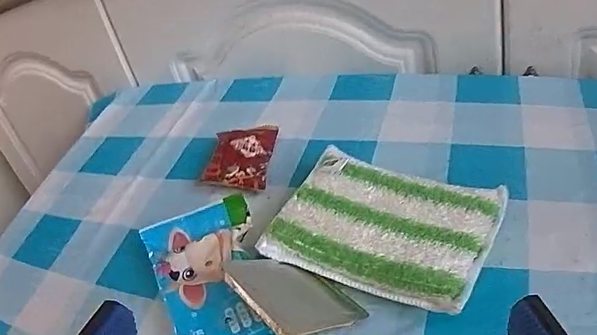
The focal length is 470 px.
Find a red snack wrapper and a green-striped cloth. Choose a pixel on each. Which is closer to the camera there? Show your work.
Red snack wrapper: pixel (241, 161), depth ≈ 35.6 cm
Green-striped cloth: pixel (385, 234), depth ≈ 26.7 cm
Comparison: 26.7 < 35.6
Closer: green-striped cloth
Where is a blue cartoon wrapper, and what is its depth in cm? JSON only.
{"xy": [205, 287], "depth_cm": 27.0}
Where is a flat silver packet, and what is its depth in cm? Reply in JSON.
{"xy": [297, 299], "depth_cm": 24.2}
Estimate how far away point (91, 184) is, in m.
0.399
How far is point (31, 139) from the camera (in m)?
0.667
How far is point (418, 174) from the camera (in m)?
0.333
